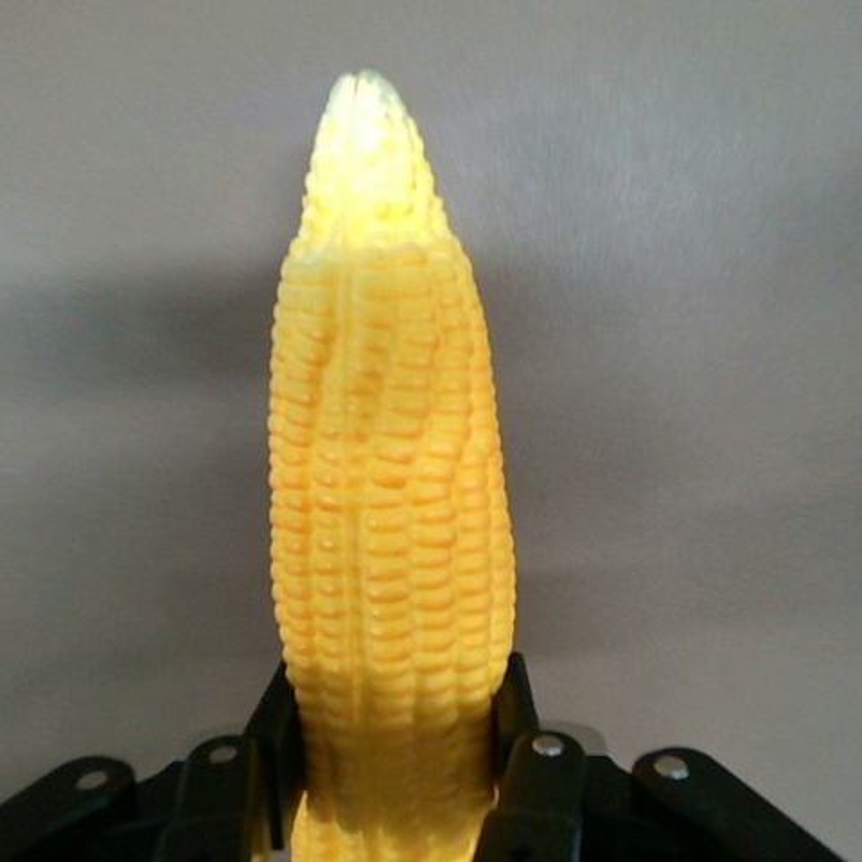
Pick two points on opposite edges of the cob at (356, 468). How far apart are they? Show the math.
True size ≈ 4.4 cm
Opposite edges: (270, 473), (501, 462)
Apparent size = √((501 − 270)² + (473 − 462)²) = 231 px
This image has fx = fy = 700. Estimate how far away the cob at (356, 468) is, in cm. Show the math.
Depth = focal length × true size / apparent size = 700 × 4.4 / 231 = 13.3 cm
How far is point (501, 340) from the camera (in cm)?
16.6
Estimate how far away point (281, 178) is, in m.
0.155
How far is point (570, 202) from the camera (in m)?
0.158
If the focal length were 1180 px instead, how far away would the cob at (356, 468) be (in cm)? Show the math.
Depth = focal length × true size / apparent size = 1180 × 4.4 / 231 = 22.5 cm
